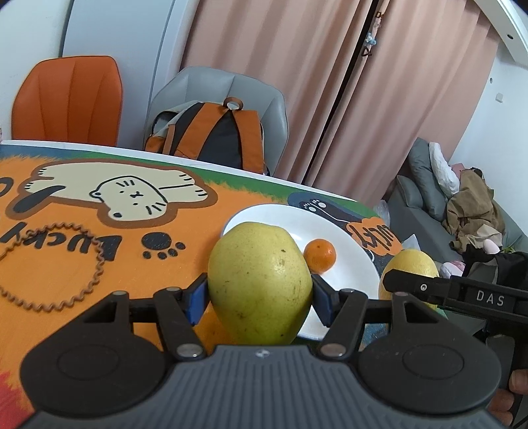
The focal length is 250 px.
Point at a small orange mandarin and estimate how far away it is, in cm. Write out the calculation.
Location: (319, 255)
Edges: (313, 239), (327, 270)
Size in pixels = √((327 − 313)² + (270 − 239)²) = 34 px
Real size ≈ 4.4 cm
Distance from the camera = focal length × real size ÷ size in pixels = 250 × 4.4 ÷ 34 = 32.4 cm
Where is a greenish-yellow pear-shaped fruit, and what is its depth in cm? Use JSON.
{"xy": [260, 283], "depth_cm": 11.5}
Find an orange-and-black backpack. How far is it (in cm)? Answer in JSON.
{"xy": [214, 135], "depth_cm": 66.9}
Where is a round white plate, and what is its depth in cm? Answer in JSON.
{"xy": [350, 251], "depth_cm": 33.1}
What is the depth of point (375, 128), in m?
1.568
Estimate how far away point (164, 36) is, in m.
0.711
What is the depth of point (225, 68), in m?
1.231
